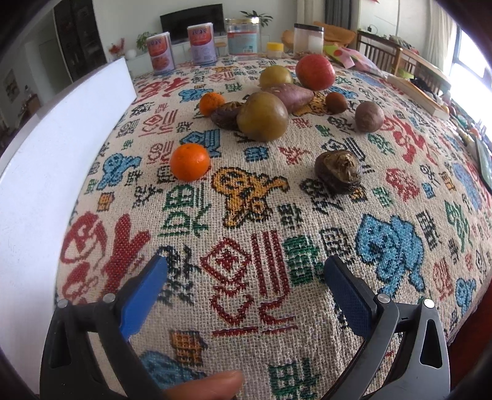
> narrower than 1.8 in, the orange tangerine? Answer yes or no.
yes
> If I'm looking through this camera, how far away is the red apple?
8.8 in
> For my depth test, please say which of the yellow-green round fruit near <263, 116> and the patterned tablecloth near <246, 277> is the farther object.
the yellow-green round fruit
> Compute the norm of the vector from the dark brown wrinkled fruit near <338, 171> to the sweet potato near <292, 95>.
4.4 in
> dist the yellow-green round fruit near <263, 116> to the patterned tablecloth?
5.0 in
